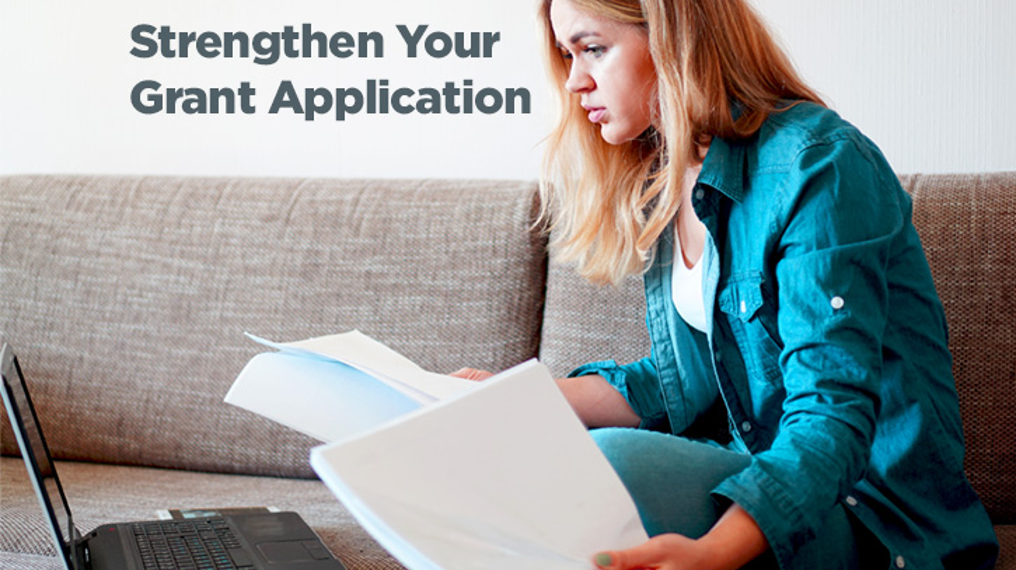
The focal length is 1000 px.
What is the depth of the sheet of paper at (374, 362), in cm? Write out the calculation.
Opposite edges: (247, 333), (437, 401)
Physical span ≈ 19.1 cm
Span in pixels = √((437 - 247)² + (401 - 333)²) = 202 px
Distance = focal length · physical span / span in pixels = 1000 · 19.1 / 202 = 94.6 cm
